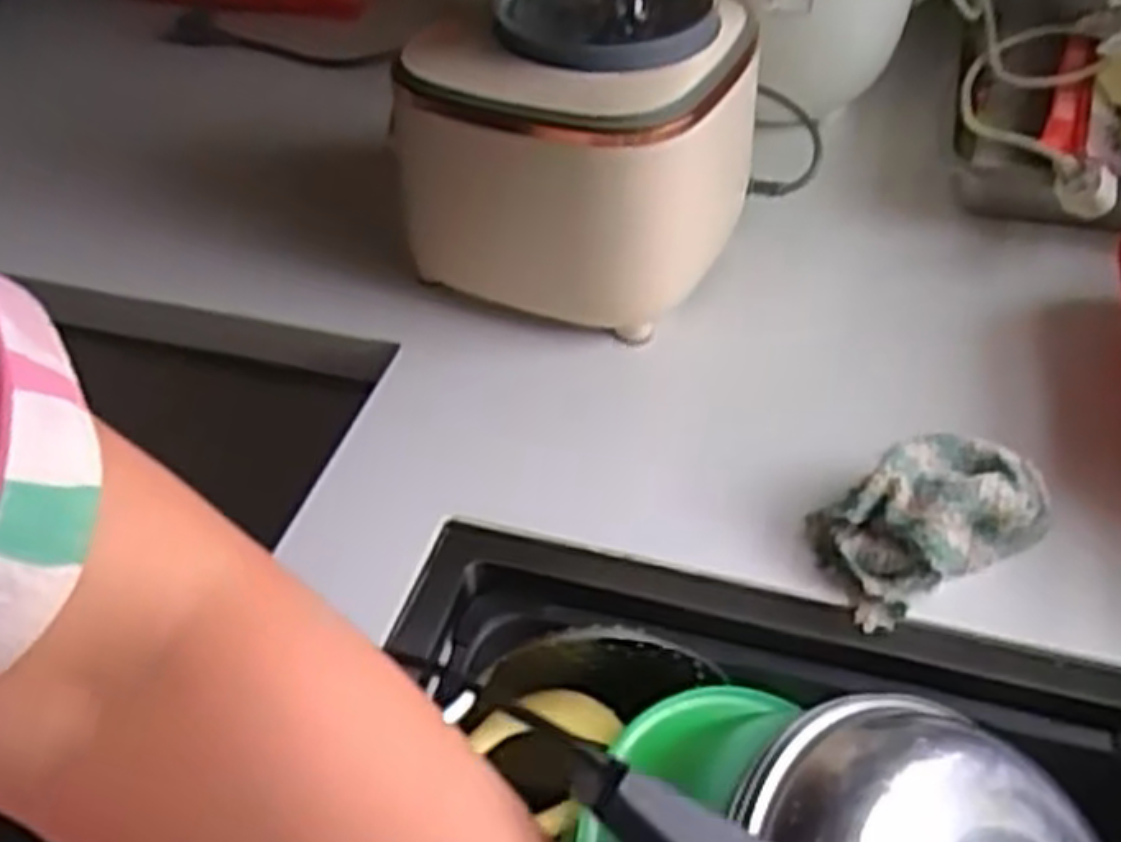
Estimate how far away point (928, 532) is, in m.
0.569
